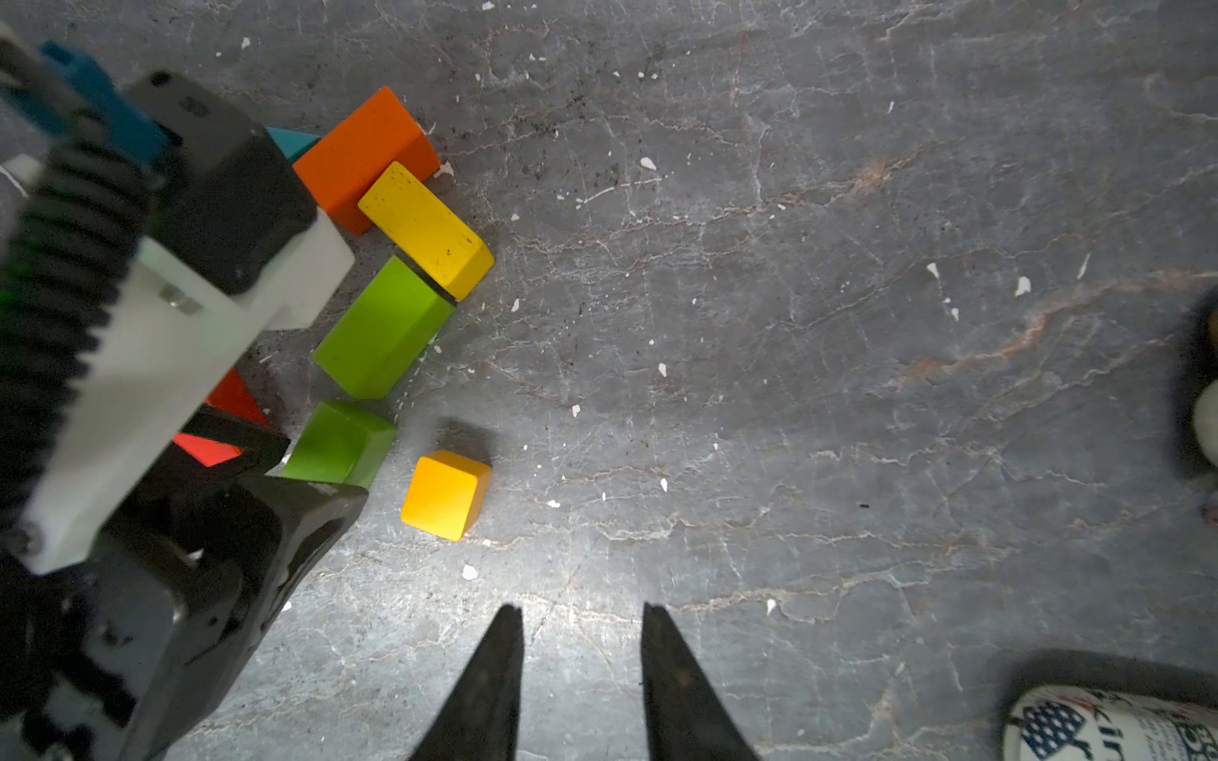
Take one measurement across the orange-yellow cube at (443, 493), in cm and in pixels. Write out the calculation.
Real span ≈ 3.3 cm
Edge pixels: (411, 483), (481, 506)
Span in the image = √((481 − 411)² + (506 − 483)²) = 74 px
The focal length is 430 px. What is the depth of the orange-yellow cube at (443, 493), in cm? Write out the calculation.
Depth = focal length × real span / span in the image = 430 × 3.3 / 74 = 19.2 cm
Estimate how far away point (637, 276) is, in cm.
23.0
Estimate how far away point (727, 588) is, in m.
0.222
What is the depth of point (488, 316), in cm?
23.0
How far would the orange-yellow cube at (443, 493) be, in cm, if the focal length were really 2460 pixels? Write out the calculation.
Depth = focal length × real span / span in the image = 2460 × 3.3 / 74 = 109.7 cm
